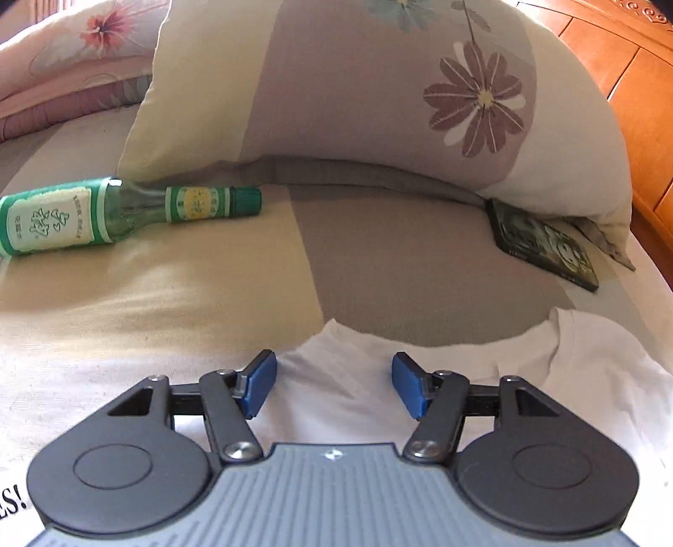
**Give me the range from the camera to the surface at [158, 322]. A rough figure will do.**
16 cm

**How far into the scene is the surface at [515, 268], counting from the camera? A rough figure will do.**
25 cm

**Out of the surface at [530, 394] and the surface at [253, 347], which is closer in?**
The surface at [530, 394]

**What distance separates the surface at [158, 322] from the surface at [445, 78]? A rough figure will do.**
27 cm

